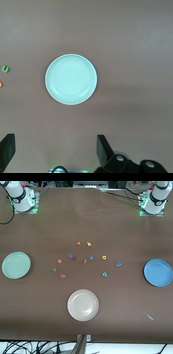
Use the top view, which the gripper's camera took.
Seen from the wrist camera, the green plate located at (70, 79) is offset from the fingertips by three centimetres to the right.
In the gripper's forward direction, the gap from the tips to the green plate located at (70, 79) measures forty centimetres.
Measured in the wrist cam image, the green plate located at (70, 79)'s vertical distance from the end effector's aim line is four centimetres up.
